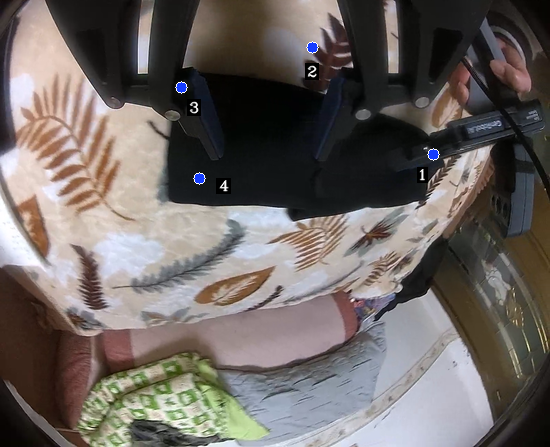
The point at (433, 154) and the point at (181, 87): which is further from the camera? The point at (433, 154).
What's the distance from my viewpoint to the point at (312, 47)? 0.153 m.
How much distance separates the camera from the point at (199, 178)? 0.182 m.
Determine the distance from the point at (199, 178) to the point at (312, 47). 0.164 m.
